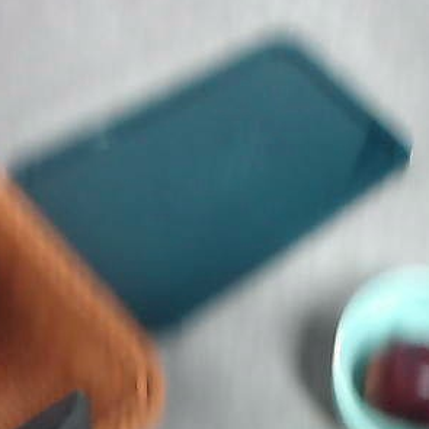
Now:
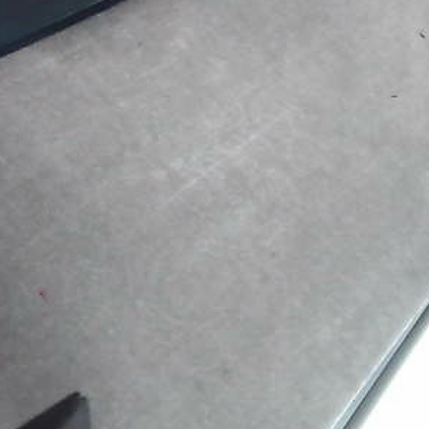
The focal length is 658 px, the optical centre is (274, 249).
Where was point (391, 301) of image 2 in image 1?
out of view
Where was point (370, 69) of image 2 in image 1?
out of view
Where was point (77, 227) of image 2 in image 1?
out of view
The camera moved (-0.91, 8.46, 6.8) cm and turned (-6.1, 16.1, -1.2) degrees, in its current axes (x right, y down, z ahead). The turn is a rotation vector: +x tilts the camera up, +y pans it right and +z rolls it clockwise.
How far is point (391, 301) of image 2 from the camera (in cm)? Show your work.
Match in image 1: out of view, so can't triangulate
Depth ≈ 39.2 cm
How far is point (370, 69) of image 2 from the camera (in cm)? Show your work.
Match in image 1: out of view, so can't triangulate
Depth ≈ 46.3 cm
